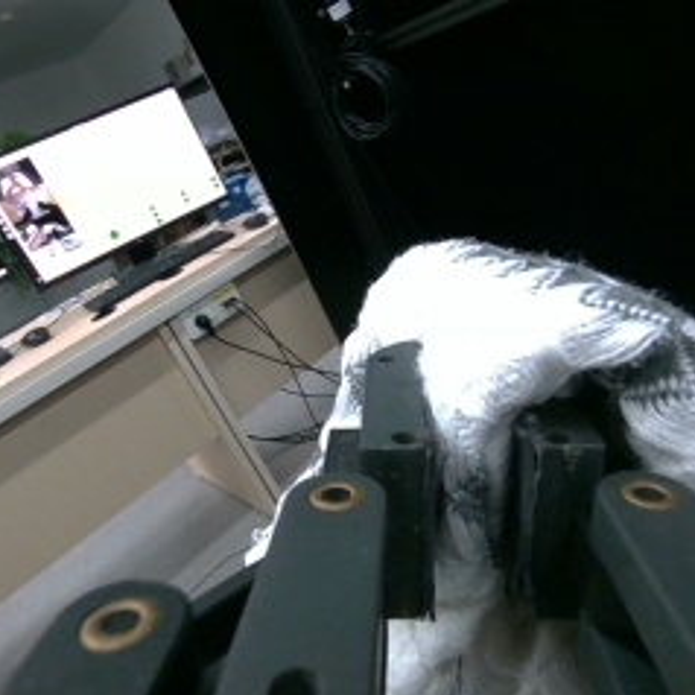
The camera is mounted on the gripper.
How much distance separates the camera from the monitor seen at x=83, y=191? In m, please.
1.749 m.
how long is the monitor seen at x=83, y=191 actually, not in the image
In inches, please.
23.5 in.
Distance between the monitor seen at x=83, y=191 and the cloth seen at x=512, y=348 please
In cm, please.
194.5 cm.
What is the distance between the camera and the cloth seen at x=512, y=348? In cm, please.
8.4 cm.
